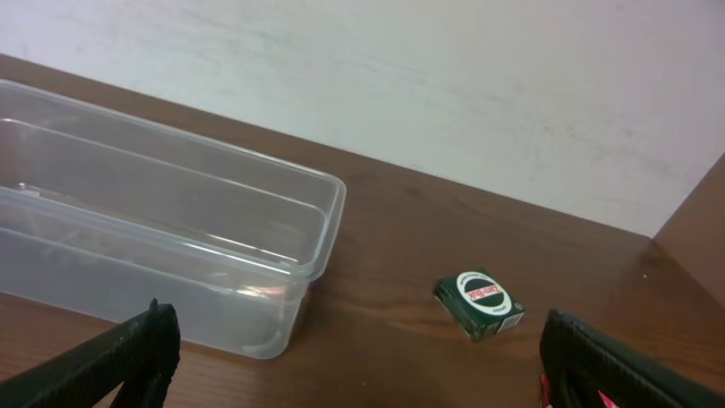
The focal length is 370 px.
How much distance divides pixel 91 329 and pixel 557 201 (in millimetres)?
660

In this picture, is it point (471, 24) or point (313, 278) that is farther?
point (471, 24)

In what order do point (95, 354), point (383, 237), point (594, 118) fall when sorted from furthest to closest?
1. point (594, 118)
2. point (383, 237)
3. point (95, 354)

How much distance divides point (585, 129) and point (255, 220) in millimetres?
521

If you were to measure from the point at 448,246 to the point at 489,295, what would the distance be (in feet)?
0.361

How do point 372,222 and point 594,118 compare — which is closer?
point 372,222

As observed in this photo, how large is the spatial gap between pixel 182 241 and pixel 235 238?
0.144 meters

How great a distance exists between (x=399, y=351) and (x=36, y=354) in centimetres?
24.7

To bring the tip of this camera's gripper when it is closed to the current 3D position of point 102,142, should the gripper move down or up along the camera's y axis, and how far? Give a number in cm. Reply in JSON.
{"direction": "up", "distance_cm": 8.5}

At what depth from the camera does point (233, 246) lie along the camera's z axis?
34.7 centimetres

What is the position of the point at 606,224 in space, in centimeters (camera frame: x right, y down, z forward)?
(44.3, 4.1, 65.3)

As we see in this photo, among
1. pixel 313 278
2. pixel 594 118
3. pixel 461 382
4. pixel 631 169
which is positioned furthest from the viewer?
pixel 631 169

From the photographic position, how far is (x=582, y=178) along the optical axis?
61.0 centimetres

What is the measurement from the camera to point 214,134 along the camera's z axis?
1.768 feet

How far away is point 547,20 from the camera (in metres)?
0.500

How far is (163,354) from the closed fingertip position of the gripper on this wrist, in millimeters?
48

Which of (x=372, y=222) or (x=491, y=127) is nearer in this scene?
(x=372, y=222)

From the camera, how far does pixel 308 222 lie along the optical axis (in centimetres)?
33.2

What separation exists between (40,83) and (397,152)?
0.540m

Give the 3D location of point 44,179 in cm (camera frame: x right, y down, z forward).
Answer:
(-28.6, -2.1, 33.1)

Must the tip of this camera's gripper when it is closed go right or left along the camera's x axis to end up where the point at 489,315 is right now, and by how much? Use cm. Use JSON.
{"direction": "right", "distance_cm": 11.9}

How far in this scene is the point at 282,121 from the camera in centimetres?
59.9

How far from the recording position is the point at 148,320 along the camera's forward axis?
0.276 feet

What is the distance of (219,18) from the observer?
0.528 metres

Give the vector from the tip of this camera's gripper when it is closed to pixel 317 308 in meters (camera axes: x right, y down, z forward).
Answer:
(-0.036, 0.057, 0.223)

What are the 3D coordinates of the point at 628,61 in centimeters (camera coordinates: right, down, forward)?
(38.3, -20.0, 51.8)

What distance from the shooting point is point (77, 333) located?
0.796 ft
